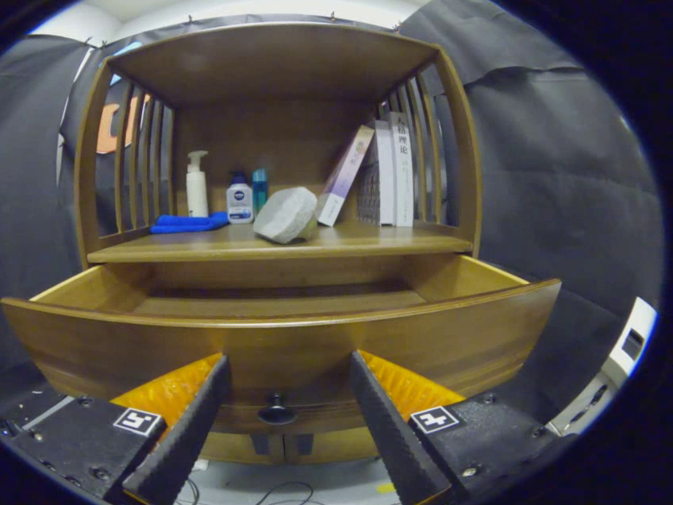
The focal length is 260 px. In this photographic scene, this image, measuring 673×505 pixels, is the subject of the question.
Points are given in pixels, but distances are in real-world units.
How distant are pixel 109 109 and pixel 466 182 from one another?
1.36m

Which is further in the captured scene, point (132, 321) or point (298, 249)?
point (298, 249)

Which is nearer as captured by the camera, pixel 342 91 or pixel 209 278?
pixel 209 278

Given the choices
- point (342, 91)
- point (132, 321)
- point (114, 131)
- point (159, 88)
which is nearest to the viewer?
point (132, 321)

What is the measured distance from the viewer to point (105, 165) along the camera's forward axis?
2.207ft

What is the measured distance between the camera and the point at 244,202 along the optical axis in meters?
0.55

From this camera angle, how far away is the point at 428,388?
9.6 cm

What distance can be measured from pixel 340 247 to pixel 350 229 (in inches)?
6.27

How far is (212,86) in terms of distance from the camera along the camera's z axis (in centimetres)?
39.7

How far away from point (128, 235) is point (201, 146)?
13.11 inches

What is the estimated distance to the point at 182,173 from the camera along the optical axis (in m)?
0.53

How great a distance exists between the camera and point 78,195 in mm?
196

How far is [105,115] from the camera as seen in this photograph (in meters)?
0.60

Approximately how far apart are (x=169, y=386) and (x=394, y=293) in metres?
0.41

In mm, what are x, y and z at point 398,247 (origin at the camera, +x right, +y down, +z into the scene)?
(74, -7, 298)

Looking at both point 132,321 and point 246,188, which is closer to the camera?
point 132,321

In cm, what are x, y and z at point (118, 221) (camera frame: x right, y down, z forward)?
(-35.4, -6.4, 30.4)

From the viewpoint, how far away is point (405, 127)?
446 mm

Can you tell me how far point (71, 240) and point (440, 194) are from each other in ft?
4.45

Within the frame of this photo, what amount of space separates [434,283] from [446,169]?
2.620 feet

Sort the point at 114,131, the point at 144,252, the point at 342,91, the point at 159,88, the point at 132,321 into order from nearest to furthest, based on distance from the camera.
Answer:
the point at 132,321, the point at 144,252, the point at 159,88, the point at 342,91, the point at 114,131

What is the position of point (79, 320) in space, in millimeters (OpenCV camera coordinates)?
(-167, 53, 97)

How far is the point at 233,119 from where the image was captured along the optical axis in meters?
0.52
